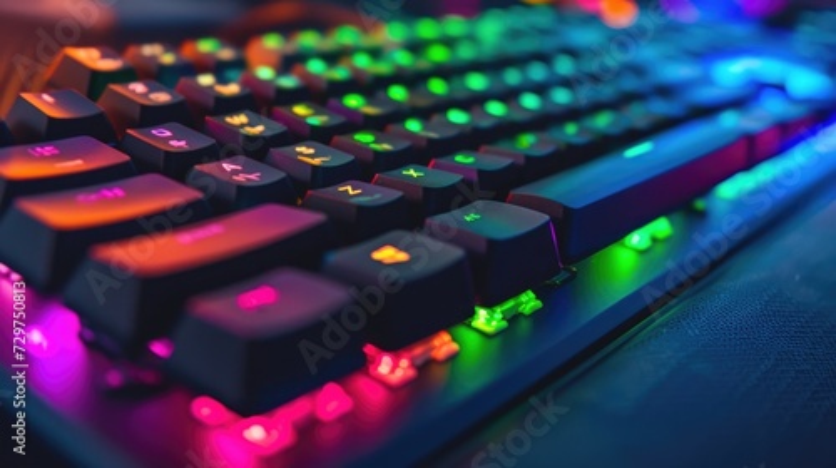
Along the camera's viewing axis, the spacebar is 28.5 cm out.
